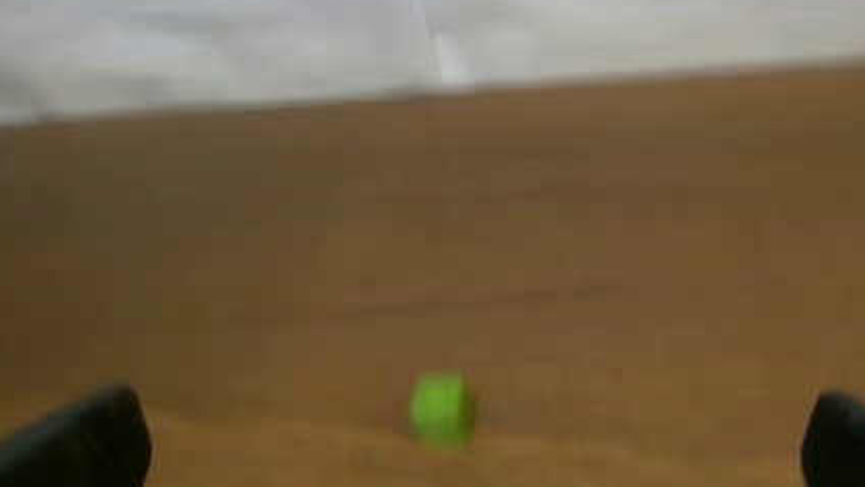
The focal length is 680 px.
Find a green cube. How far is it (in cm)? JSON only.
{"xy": [438, 407], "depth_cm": 36.4}
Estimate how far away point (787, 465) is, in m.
0.327
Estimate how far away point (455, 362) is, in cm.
41.8
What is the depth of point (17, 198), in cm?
69.2
